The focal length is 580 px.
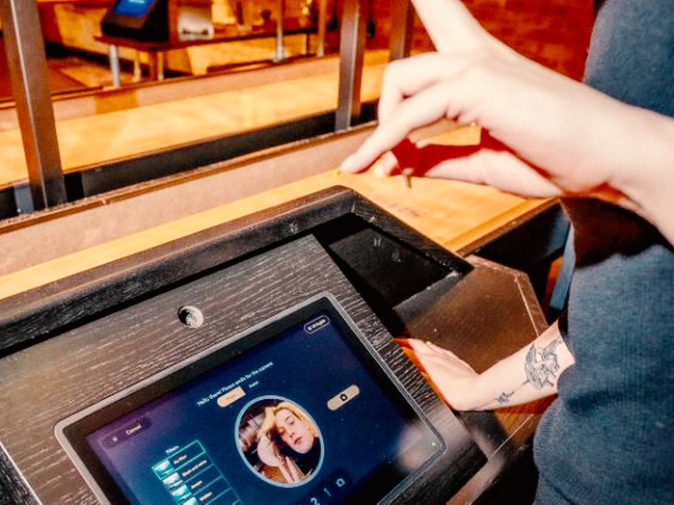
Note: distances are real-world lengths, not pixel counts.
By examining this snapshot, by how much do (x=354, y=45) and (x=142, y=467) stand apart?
1.70 metres

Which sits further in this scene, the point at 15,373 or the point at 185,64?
the point at 185,64

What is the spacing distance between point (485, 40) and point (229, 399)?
1.65ft

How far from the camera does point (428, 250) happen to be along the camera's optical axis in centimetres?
128

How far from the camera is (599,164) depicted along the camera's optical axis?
1.58 ft

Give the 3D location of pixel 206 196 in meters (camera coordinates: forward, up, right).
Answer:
(1.48, 0.14, -0.33)

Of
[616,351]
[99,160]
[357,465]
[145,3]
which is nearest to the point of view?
[616,351]

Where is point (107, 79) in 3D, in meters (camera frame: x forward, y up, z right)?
(7.39, 2.22, -2.94)

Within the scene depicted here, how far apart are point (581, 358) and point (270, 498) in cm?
40

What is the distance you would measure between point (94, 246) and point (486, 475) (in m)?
0.88

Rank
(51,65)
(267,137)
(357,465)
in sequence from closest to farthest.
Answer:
(357,465) < (267,137) < (51,65)

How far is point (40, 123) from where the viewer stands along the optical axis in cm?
129

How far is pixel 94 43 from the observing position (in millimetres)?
8547

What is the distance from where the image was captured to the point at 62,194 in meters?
1.34

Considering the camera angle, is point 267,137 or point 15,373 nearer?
point 15,373

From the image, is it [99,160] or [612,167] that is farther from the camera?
[99,160]

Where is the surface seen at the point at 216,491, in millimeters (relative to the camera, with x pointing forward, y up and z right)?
(664, -273, -138)

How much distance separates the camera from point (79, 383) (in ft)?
2.17

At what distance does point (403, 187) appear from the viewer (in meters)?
1.74

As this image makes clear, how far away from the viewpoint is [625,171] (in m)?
0.48

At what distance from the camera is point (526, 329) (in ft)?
4.14

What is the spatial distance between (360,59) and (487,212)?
0.77 m

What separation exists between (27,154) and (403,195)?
0.98 metres
